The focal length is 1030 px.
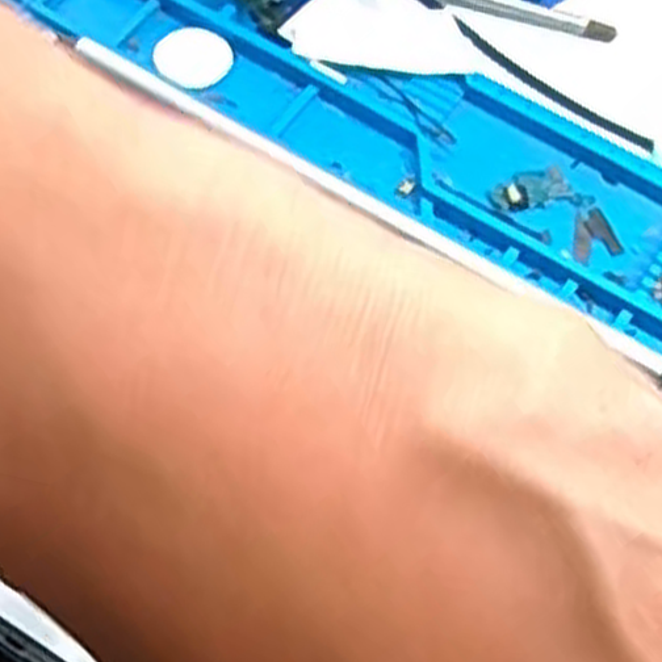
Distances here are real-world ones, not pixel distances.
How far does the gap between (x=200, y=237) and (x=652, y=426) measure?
0.208 feet

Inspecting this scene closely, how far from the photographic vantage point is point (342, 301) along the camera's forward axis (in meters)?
0.121

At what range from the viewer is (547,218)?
19.51 inches

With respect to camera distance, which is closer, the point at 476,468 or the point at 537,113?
the point at 476,468

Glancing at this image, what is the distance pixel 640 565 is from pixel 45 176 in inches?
3.26

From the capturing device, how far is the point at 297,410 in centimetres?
11.5

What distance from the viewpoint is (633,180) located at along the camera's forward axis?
0.507 m

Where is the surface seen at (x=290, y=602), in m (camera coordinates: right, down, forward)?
(-0.004, 0.030, 0.113)

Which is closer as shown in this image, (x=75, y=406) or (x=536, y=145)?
(x=75, y=406)

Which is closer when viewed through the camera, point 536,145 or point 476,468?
point 476,468

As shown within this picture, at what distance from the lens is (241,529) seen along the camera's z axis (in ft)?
0.368

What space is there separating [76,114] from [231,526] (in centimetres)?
5.1

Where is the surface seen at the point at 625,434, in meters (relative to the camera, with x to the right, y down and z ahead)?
(0.037, 0.013, 0.132)

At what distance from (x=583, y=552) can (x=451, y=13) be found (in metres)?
0.469

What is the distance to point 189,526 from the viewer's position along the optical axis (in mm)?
112

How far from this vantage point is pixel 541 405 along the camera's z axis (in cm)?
12.5

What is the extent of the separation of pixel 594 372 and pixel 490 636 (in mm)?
39

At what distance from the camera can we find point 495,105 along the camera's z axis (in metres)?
0.525

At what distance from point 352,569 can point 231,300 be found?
1.30 inches

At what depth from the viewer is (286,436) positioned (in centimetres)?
11.4

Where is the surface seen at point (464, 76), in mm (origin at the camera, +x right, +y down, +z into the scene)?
(64, -120, 528)
